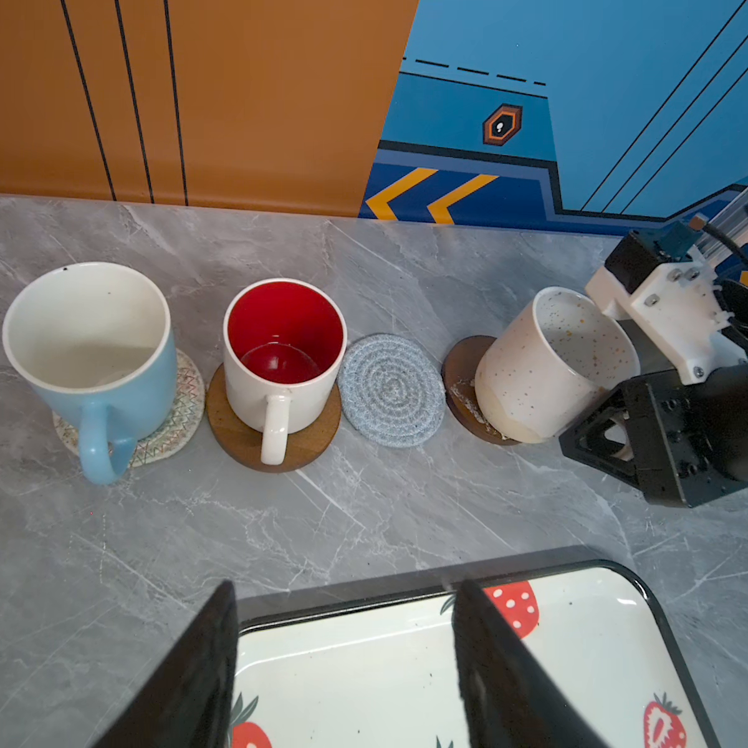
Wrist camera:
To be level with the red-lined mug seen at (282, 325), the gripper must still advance 256mm.
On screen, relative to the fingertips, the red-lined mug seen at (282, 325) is higher.
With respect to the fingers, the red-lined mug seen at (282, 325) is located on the left.
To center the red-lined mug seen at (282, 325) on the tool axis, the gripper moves 50mm left and 36mm down.
